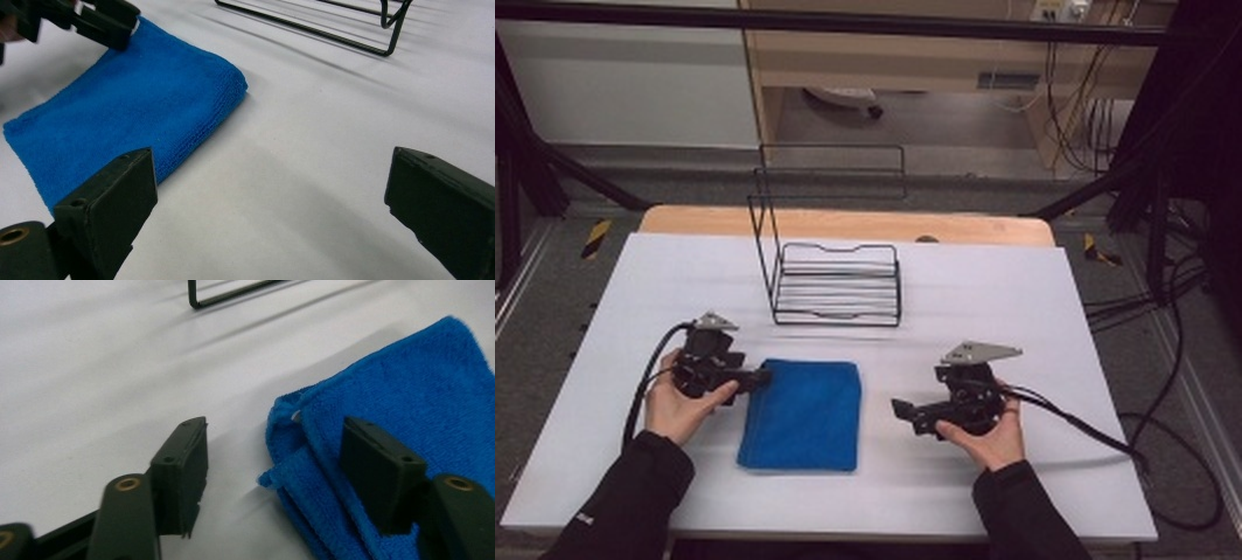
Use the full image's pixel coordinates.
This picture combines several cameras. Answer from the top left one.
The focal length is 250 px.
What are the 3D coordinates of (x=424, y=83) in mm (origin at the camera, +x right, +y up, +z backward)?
(119, 38, -169)

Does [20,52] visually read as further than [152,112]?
Yes

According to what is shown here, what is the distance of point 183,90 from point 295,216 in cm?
12.9

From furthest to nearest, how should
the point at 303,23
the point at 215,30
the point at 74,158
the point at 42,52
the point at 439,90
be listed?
the point at 42,52, the point at 215,30, the point at 303,23, the point at 74,158, the point at 439,90

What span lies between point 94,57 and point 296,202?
278mm

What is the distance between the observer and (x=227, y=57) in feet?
0.760

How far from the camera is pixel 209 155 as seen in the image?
17.6 centimetres

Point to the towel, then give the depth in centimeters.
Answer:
[127, 105], 21.0 centimeters

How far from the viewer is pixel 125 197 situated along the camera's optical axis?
0.234 ft

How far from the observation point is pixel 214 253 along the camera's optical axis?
0.139 m

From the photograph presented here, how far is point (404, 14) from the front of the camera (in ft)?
0.522

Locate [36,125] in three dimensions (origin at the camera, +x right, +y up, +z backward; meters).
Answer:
(-0.190, 0.013, -0.227)

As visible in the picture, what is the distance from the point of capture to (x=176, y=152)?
176mm

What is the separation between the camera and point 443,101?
15.9 centimetres

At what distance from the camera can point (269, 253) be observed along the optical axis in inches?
5.24

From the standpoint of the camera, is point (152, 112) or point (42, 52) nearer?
point (152, 112)

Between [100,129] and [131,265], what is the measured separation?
115mm

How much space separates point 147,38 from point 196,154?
0.138 metres
